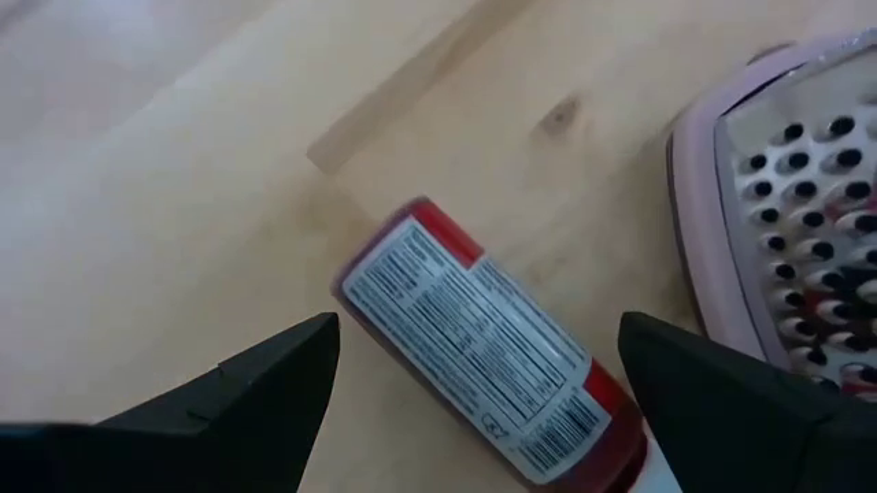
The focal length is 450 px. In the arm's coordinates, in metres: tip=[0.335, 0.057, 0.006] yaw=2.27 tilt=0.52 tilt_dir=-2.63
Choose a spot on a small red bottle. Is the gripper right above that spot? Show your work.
Small red bottle: pixel (488, 359)
Spot straight below the gripper: (483, 327)
Gap right in the image ≈ -0.001 m
Gap up in the image ≈ -0.007 m
Image right, in the arm's axes = (cos(yaw), sin(yaw)) = (cos(2.27), sin(2.27)) = (-0.644, 0.765)
Image up, in the arm's axes = (-sin(yaw), cos(yaw)) = (-0.765, -0.644)
Move = gap right × image right + gap up × image up = -0.001 × (-0.644, 0.765) + (-0.007) × (-0.765, -0.644) = (0.006, 0.004) m
New position = tip + move = (0.335, 0.057) + (0.006, 0.004) = (0.341, 0.061) m
Distance to move = √(0.006² + 0.004²) = 0.007 m
Lined up (within 0.02 m)? 0.007 < 0.02, so yes
